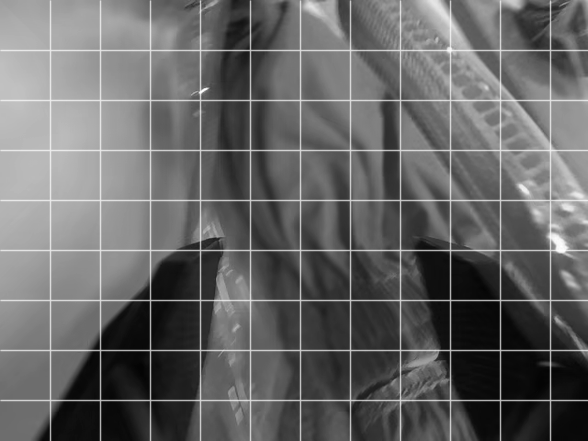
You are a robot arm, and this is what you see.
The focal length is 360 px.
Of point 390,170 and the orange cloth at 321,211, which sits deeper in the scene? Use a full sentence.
Of point 390,170 and the orange cloth at 321,211, the camera is farther from point 390,170.
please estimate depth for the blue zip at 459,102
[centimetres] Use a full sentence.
The blue zip at 459,102 sits 7.4 cm from the camera.
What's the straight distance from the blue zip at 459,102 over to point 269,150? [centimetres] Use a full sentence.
The actual distance between the blue zip at 459,102 and point 269,150 is close to 6.5 cm.
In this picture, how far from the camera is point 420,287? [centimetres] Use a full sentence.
Point 420,287 sits 10.5 cm from the camera.
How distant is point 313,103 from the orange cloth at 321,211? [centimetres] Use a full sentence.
Taking depth into account, the orange cloth at 321,211 and point 313,103 are 4.1 cm apart.
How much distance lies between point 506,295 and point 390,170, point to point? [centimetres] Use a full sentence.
Measured in 3D, the distance from point 506,295 to point 390,170 is 8.6 cm.
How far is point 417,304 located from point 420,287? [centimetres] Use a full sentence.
Measured point to point, point 417,304 and point 420,287 are 0.5 cm apart.
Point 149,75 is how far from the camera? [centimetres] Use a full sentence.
Seen from the camera, point 149,75 lies at a depth of 16.5 cm.
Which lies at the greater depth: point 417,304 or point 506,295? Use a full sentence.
Of point 417,304 and point 506,295, the one with the larger depth is point 417,304.
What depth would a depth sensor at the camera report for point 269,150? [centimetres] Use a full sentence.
From the look of it, point 269,150 is 12.3 cm from the camera.
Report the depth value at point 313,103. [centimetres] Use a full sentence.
From the lens, point 313,103 is about 13.2 cm away.
